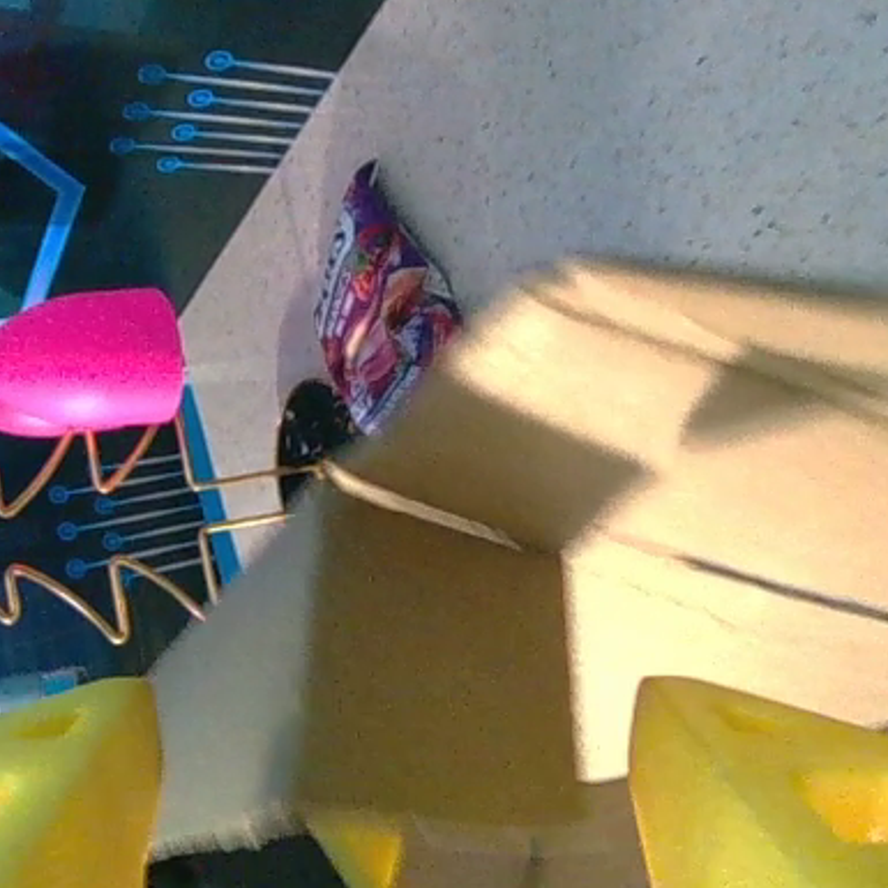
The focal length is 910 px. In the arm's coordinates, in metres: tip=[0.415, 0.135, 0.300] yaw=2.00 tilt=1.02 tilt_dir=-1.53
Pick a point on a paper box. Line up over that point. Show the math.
Paper box: pixel (508, 529)
Where the gripper would land: (395, 725)
Offset right in the image ~ -0.007 m, ignoring height (the point only appears right of the landing spot because of the viewpoint)
Offset up in the image ~ 0.015 m
Image right, in the arm's axes = (cos(yaw), sin(yaw)) = (cos(2.00), sin(2.00)) = (-0.416, 0.909)
Image up, in the arm's axes = (-sin(yaw), cos(yaw)) = (-0.909, -0.416)
Move = offset right * image right + offset up * image up = -0.007 * (-0.416, 0.909) + 0.015 * (-0.909, -0.416) = (-0.011, -0.013) m
Target = tip + move = (0.415, 0.135) + (-0.011, -0.013) = (0.404, 0.122) m
Distance to move = sqrt((-0.011)**2 + (-0.013)**2) = 0.017 m
Lined up before the move (within 0.02 m)? 0.017 < 0.02, so yes
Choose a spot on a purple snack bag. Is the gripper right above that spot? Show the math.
Purple snack bag: pixel (386, 310)
Where the gripper would land: (395, 725)
Offset right in the image ~ -0.371 m
Offset up in the image ~ 0.023 m
Image right, in the arm's axes = (cos(yaw), sin(yaw)) = (cos(2.00), sin(2.00)) = (-0.416, 0.909)
Image up, in the arm's axes = (-sin(yaw), cos(yaw)) = (-0.909, -0.416)
Move = offset right * image right + offset up * image up = -0.371 * (-0.416, 0.909) + 0.023 * (-0.909, -0.416) = (0.133, -0.347) m
Target = tip + move = (0.415, 0.135) + (0.133, -0.347) = (0.548, -0.212) m
Distance to move = sqrt(0.133**2 + (-0.347)**2) = 0.372 m
Lined up (within 0.02 m)? 0.372 >= 0.02, so no
